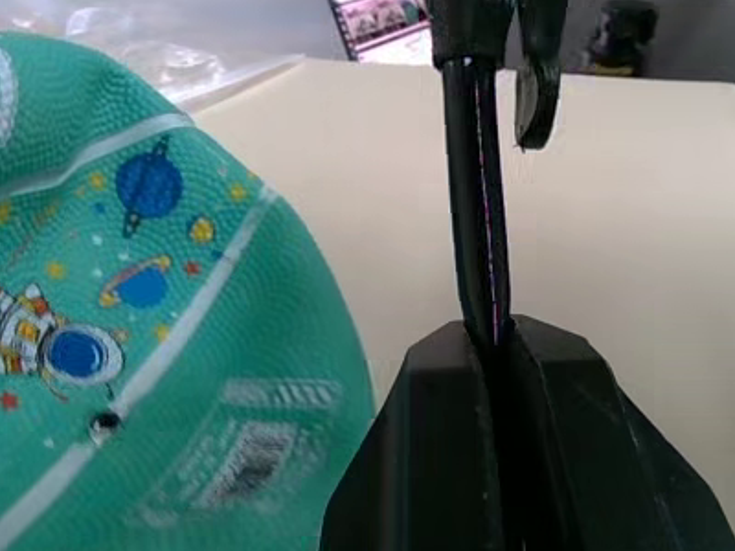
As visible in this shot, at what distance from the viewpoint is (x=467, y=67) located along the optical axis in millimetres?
94

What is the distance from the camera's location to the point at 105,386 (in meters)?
0.170

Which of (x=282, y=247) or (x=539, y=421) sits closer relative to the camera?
(x=539, y=421)

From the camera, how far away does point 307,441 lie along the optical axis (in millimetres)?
175

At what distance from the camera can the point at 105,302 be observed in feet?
0.583

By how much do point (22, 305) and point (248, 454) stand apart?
0.060 meters

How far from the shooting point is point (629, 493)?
0.061m

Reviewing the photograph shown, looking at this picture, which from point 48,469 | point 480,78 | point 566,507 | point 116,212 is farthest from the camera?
point 116,212

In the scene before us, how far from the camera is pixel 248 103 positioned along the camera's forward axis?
1.865ft

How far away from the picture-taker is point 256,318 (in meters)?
0.193

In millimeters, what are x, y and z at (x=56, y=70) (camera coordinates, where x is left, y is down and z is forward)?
(74, -49, 178)

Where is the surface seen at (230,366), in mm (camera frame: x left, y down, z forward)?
(34, 23, 184)

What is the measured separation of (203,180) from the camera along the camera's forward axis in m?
0.196

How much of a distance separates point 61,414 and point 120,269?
0.127ft

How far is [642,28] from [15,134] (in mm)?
801

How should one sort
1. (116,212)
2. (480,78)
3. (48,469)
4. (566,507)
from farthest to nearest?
(116,212), (48,469), (480,78), (566,507)

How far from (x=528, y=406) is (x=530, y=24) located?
0.053 meters

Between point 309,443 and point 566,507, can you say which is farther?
point 309,443

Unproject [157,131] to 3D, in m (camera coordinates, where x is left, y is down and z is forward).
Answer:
(0.055, -0.038, 0.194)

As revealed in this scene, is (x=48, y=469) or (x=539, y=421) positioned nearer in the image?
(x=539, y=421)

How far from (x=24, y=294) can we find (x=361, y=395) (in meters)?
0.081

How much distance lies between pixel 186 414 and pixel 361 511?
115mm

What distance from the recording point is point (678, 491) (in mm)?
62
